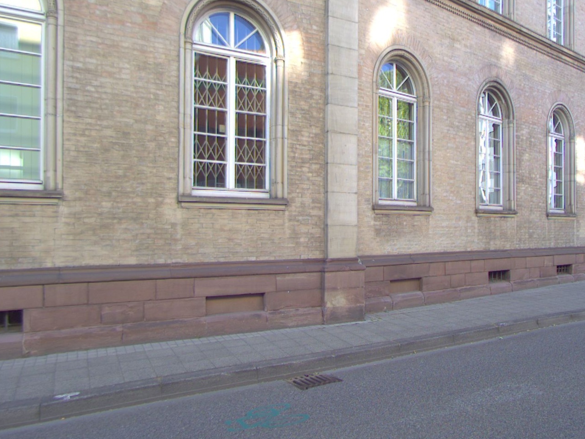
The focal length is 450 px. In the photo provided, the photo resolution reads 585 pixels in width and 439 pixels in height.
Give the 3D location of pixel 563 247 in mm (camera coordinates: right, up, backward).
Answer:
(7191, -719, -11395)

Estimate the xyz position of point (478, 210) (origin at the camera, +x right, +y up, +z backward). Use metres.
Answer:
(4.04, 0.19, -9.46)

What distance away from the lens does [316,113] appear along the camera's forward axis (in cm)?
690

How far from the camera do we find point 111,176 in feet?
18.9

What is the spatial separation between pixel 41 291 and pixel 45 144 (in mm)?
1634

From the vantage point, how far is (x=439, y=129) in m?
8.78

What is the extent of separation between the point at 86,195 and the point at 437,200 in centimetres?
619

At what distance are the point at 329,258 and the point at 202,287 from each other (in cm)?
194

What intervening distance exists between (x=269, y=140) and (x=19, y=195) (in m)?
3.15

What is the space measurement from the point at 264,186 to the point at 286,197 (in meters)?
0.38

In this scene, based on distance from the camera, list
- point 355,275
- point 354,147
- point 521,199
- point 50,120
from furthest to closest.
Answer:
point 521,199 > point 354,147 > point 355,275 > point 50,120

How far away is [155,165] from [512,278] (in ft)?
27.0

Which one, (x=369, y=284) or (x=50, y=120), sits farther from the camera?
(x=369, y=284)

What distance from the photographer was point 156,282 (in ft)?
19.4

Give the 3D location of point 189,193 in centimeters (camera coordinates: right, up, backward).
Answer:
(-136, 33, -614)

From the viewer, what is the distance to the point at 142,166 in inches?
232

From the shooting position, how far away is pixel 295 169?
266 inches

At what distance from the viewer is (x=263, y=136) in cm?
681

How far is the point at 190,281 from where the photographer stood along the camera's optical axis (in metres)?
6.04

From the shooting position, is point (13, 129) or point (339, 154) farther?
point (339, 154)

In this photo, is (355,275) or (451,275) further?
(451,275)

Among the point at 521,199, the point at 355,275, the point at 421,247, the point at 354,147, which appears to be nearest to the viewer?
the point at 355,275

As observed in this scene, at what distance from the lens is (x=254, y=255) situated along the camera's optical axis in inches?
256
